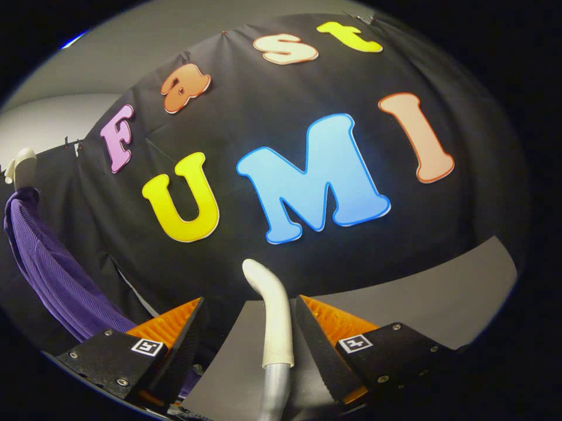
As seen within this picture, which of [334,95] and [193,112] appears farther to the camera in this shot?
[193,112]

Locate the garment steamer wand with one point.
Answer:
(272,316)

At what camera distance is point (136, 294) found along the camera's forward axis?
67.0 cm

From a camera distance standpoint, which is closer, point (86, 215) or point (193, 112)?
point (193, 112)

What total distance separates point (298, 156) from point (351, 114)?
20.4 centimetres

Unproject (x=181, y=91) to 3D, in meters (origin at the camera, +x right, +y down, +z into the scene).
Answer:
(-0.344, -0.525, 0.511)

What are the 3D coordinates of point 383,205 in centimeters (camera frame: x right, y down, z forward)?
(27.2, -1.7, 45.5)

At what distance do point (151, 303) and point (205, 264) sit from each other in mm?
462

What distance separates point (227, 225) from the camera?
580 millimetres

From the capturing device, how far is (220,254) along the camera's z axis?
60.0 centimetres

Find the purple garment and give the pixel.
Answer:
(56, 275)

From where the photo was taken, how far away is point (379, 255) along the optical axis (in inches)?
18.99

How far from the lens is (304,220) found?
1.705 ft

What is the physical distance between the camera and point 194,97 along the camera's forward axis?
0.507 metres

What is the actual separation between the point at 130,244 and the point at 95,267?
30.6 centimetres

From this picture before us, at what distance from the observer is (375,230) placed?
1.558 feet

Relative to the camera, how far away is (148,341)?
5.3 cm

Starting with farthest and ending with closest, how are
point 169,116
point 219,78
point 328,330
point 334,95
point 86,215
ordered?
1. point 86,215
2. point 169,116
3. point 219,78
4. point 334,95
5. point 328,330

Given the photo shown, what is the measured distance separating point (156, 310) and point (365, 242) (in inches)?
38.12
